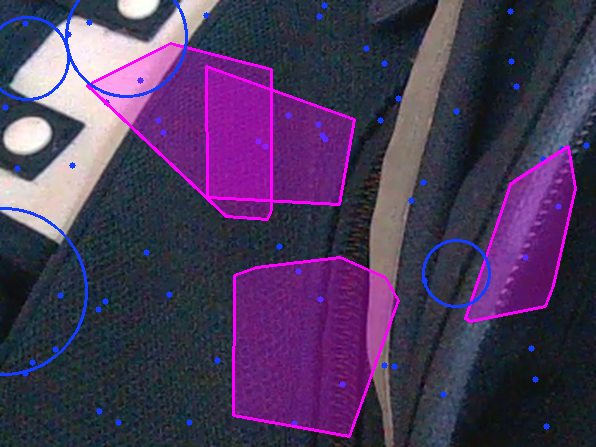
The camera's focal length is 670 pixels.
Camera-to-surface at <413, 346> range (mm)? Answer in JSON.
{"answer_mm": 79}
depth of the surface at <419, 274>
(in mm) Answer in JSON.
{"answer_mm": 85}
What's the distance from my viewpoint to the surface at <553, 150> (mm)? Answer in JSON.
{"answer_mm": 71}
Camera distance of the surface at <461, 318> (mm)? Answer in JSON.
{"answer_mm": 71}
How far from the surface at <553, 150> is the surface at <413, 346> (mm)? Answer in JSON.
{"answer_mm": 28}
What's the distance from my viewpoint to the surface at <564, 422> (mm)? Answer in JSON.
{"answer_mm": 83}
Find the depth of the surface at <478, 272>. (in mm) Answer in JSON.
{"answer_mm": 71}
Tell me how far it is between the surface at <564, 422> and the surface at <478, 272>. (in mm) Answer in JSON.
{"answer_mm": 28}
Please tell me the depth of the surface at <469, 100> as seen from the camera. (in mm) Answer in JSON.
{"answer_mm": 91}
